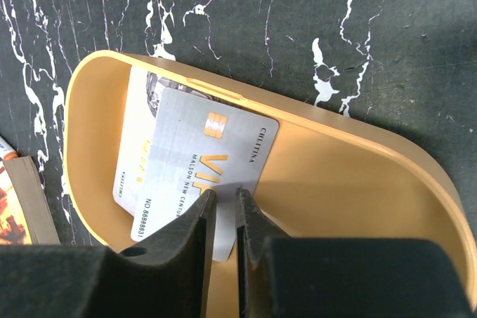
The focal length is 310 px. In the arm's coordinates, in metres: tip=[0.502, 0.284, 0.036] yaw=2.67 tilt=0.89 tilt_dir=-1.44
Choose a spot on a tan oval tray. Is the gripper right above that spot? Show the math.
Tan oval tray: at (352, 184)
Going straight down, the gripper lands at: (224, 195)
Gap right in the image ≈ 0.057 m
Gap up in the image ≈ 0.011 m
Image right, in the arm's axes = (cos(yaw), sin(yaw)) = (cos(2.67), sin(2.67)) = (-0.891, 0.454)
Image up, in the arm's axes = (-sin(yaw), cos(yaw)) = (-0.454, -0.891)
Move = gap right × image right + gap up × image up = 0.057 × (-0.891, 0.454) + 0.011 × (-0.454, -0.891) = (-0.056, 0.016) m
Goal = tip + move = (0.502, 0.284) + (-0.056, 0.016) = (0.446, 0.300) m
Distance to move = √((-0.056)² + 0.016²) = 0.058 m
Lined up (within 0.02 m)? 0.058 ≥ 0.02, so no
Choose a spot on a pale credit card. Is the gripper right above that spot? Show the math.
Pale credit card: at (213, 138)
Going straight down, the gripper lands at: (224, 195)
Gap right in the image ≈ 0.000 m
Gap up in the image ≈ 0.029 m
Image right, in the arm's axes = (cos(yaw), sin(yaw)) = (cos(2.67), sin(2.67)) = (-0.891, 0.454)
Image up, in the arm's axes = (-sin(yaw), cos(yaw)) = (-0.454, -0.891)
Move = gap right × image right + gap up × image up = 0.000 × (-0.891, 0.454) + 0.029 × (-0.454, -0.891) = (-0.013, -0.026) m
Goal = tip + move = (0.502, 0.284) + (-0.013, -0.026) = (0.489, 0.258) m
Distance to move = √((-0.013)² + (-0.026)²) = 0.029 m
Lined up (within 0.02 m)? 0.029 ≥ 0.02, so no
